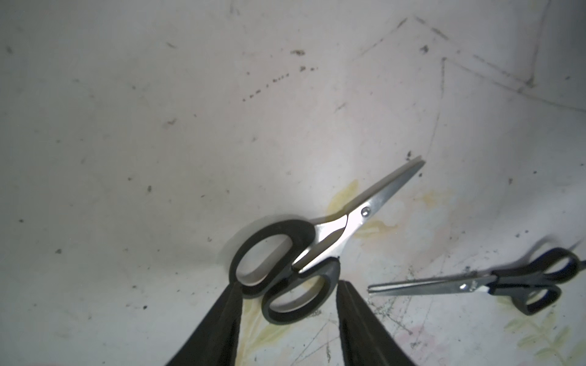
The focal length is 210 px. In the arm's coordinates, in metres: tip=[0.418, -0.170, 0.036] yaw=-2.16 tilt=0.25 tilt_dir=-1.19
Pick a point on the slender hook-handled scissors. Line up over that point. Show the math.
Slender hook-handled scissors: at (312, 257)
Where the gripper would land: (285, 270)
Offset right in the image ≈ 0.015 m
Offset up in the image ≈ 0.005 m
Image right, in the arm's axes = (cos(yaw), sin(yaw)) = (cos(-2.16), sin(-2.16)) = (-0.556, -0.831)
Image up, in the arm's axes = (-sin(yaw), cos(yaw)) = (0.831, -0.556)
Move = offset right * image right + offset up * image up = 0.015 * (-0.556, -0.831) + 0.005 * (0.831, -0.556) = (-0.004, -0.015) m
Target = tip + move = (0.418, -0.170) + (-0.004, -0.015) = (0.414, -0.185) m
Length of the move = sqrt((-0.004)^2 + (-0.015)^2) = 0.016 m
Already lined up (within 0.02 m)? 0.016 < 0.02, so yes
